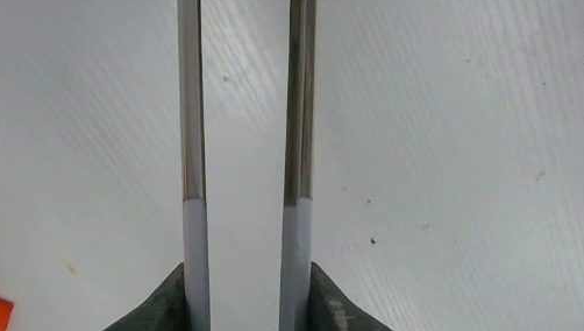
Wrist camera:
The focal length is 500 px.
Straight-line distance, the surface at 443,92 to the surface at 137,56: 0.150 m.
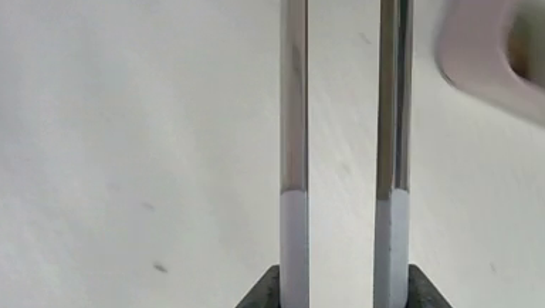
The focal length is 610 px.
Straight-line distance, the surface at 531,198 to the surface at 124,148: 0.204 m.
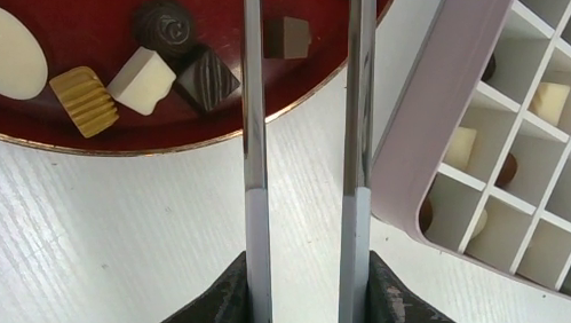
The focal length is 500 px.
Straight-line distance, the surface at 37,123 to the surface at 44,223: 0.053 m.
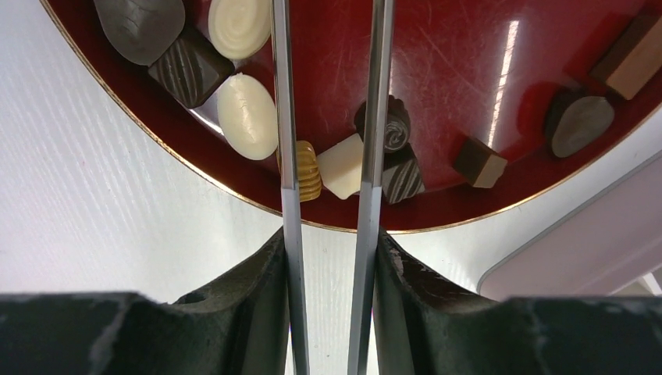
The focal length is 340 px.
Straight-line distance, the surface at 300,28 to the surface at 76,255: 0.185 m.
